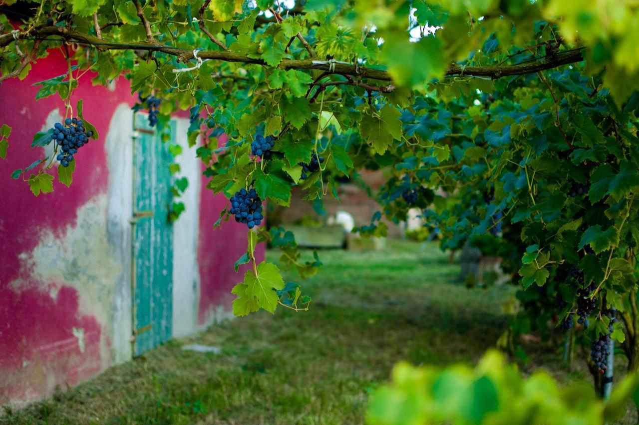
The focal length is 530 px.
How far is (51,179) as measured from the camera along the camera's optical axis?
6.99 feet

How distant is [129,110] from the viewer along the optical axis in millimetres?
4504

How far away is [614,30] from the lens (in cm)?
61

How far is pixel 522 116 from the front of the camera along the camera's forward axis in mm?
2459

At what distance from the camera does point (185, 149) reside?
550 cm

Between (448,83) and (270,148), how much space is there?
2.95 feet

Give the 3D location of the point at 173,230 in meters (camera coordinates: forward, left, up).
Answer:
(5.29, 1.45, -0.18)

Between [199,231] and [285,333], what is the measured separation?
1438 millimetres

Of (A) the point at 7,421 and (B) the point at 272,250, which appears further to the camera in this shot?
(B) the point at 272,250

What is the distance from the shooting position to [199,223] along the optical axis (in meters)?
5.77

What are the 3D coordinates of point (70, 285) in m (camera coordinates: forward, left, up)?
(3.86, 1.81, -0.53)

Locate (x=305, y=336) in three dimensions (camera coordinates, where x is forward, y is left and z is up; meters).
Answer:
(5.58, 0.15, -1.30)

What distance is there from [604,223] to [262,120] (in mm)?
1298

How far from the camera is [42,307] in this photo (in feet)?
11.8

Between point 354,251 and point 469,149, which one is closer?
point 469,149

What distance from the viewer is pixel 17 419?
324 cm

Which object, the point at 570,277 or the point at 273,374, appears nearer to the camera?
the point at 570,277

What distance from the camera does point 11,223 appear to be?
3.35 meters

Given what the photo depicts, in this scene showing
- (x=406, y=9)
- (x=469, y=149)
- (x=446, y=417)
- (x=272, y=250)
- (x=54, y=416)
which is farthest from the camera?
(x=272, y=250)

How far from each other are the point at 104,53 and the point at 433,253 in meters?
12.1

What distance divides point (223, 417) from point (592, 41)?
11.0 feet

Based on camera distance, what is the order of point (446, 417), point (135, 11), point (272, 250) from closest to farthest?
1. point (446, 417)
2. point (135, 11)
3. point (272, 250)

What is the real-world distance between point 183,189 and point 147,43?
11.4 ft
